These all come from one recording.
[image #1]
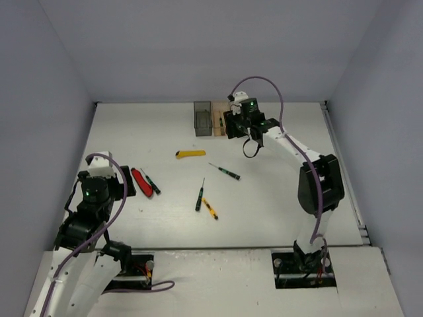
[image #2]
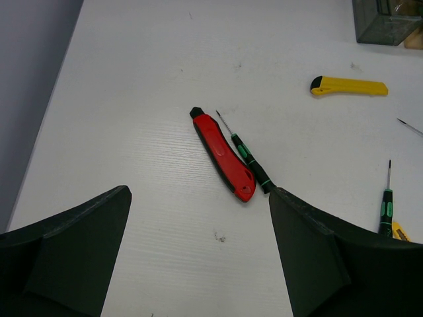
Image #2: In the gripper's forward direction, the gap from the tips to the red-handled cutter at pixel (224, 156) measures 0.14 metres.
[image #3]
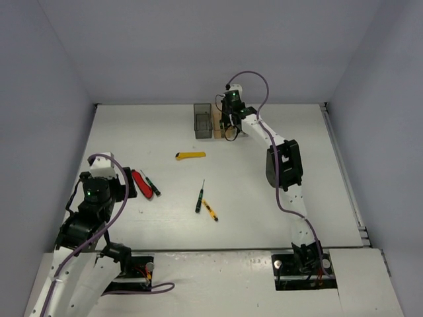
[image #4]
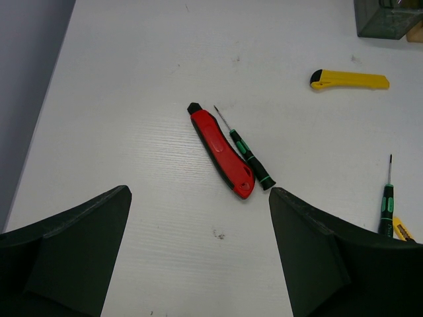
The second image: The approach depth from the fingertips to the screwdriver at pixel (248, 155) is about 0.15 metres.
